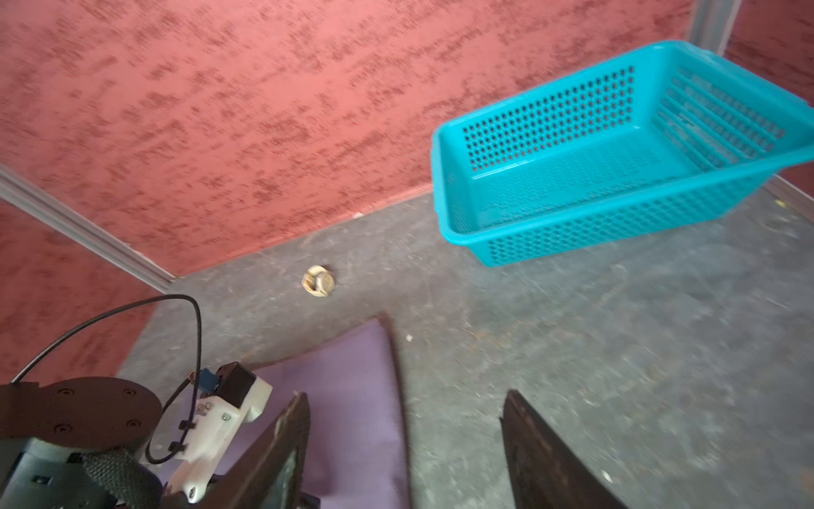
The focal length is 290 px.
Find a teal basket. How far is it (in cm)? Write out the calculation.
Pixel: (631, 149)
Opposite edges: (603, 62), (641, 234)
Apparent size = √((641 − 603)² + (234 − 62)²) = 176 px
True size ≈ 24.4 cm
Distance = focal length × true size ÷ apparent size = 290 × 24.4 ÷ 176 = 40.2 cm
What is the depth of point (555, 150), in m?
0.485
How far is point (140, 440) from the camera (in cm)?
15.7
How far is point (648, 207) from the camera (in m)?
0.295
